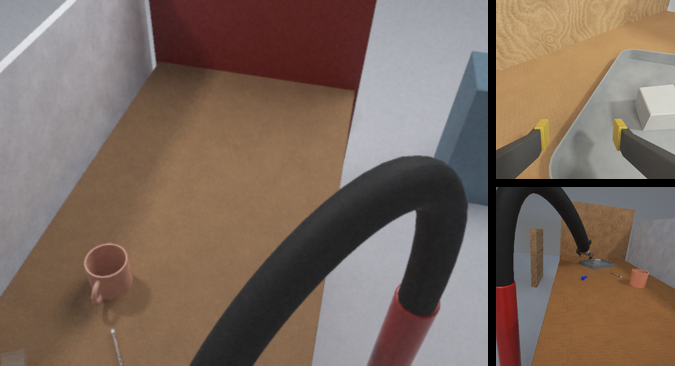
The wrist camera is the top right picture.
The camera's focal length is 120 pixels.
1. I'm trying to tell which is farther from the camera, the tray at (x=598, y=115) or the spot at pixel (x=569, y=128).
the tray at (x=598, y=115)
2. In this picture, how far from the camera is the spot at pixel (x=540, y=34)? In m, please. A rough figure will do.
Maybe 0.30 m.
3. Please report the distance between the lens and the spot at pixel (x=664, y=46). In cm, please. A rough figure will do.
27 cm.
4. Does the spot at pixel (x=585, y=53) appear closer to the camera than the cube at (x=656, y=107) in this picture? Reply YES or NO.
NO
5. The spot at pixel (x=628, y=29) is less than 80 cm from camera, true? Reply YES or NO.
YES
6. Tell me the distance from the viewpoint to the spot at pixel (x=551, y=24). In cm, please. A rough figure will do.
Maybe 30 cm.
